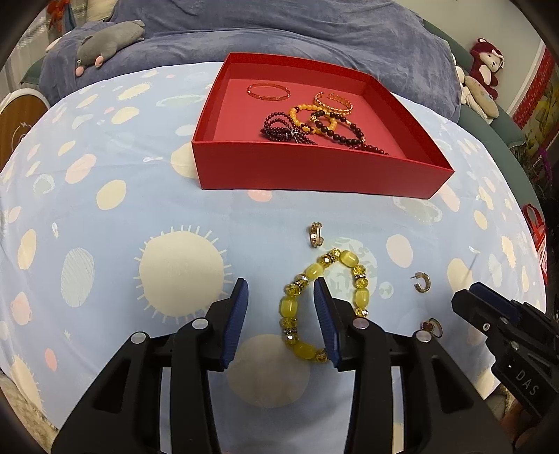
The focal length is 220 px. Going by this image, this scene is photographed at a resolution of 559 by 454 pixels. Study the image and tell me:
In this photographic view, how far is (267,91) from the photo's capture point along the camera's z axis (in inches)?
10.52

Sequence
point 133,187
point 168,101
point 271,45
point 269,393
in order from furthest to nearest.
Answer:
point 271,45 > point 168,101 > point 133,187 > point 269,393

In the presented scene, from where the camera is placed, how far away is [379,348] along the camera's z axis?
62mm

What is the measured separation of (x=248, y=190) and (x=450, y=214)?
237 millimetres

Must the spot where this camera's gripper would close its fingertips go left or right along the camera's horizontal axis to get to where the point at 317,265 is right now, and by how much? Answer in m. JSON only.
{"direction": "right", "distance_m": 0.026}

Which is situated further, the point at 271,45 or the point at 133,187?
the point at 271,45

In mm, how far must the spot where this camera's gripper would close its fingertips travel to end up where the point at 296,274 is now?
17

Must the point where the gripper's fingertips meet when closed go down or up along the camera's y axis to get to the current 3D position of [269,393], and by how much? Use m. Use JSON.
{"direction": "down", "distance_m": 0.065}

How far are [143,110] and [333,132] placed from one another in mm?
251

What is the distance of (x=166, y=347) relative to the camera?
0.224ft

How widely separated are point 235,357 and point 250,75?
36.0cm

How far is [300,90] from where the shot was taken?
0.285m

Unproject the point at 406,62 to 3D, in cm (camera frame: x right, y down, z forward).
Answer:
(67.5, -88.2, 74.3)

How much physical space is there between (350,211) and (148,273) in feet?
0.539

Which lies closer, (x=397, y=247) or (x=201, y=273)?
(x=201, y=273)

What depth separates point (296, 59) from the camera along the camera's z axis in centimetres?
25.9

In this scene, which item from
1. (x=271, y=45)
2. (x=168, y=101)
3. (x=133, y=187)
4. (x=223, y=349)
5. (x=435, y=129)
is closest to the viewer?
(x=223, y=349)

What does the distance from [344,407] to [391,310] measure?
7.9 centimetres

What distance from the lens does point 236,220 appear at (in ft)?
0.511

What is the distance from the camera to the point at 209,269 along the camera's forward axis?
0.443 ft

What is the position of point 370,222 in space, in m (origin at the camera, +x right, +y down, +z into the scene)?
(0.078, -0.004, 0.174)

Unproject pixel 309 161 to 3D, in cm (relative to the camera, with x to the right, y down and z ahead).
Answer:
(2.1, -4.7, 14.9)

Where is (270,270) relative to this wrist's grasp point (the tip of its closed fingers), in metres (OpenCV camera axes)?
(-0.006, -0.006, 0.011)

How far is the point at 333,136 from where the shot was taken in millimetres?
217

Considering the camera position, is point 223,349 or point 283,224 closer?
point 223,349

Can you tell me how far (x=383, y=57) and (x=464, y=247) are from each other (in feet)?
3.720

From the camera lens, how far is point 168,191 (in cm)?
16.0
